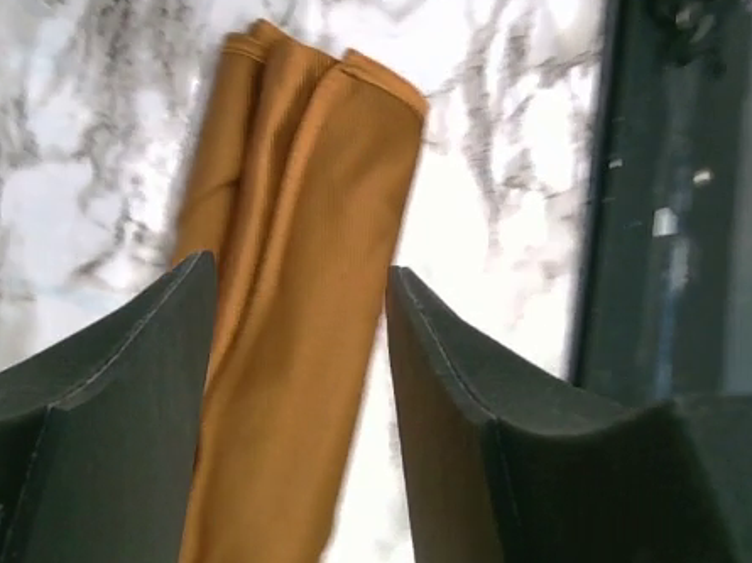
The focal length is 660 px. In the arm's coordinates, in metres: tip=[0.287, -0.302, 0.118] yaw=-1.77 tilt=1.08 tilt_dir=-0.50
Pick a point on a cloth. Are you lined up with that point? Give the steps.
Cloth: pixel (311, 136)
Spot straight below the gripper: (171, 283)
Error right in the picture ≈ 0.045 m
Error up in the picture ≈ 0.054 m
Picture right, in the arm's axes = (cos(yaw), sin(yaw)) = (cos(-1.77), sin(-1.77)) = (-0.198, -0.980)
Picture up, in the arm's axes = (-sin(yaw), cos(yaw)) = (0.980, -0.198)
Move = error right * picture right + error up * picture up = 0.045 * (-0.198, -0.980) + 0.054 * (0.980, -0.198) = (0.044, -0.055) m
New position = tip + move = (0.287, -0.302) + (0.044, -0.055) = (0.331, -0.357) m
Distance to move = sqrt(0.044^2 + (-0.055)^2) = 0.070 m
Lined up (within 0.02 m)? 0.070 >= 0.02, so no
